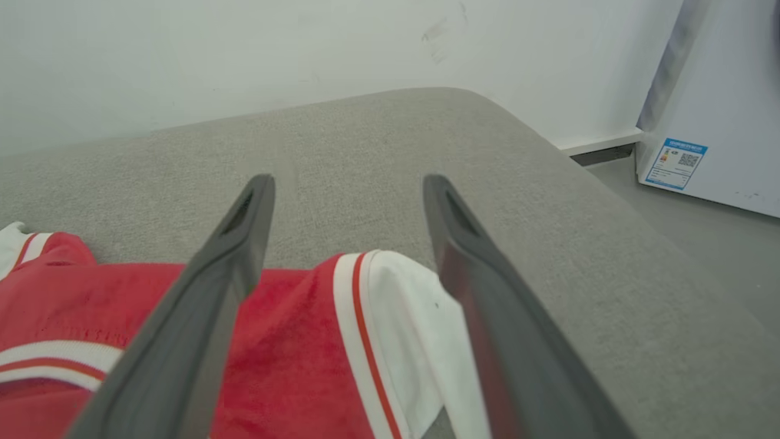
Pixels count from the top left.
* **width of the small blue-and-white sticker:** 8 cm
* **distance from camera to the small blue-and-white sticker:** 75 cm
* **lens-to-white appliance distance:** 64 cm
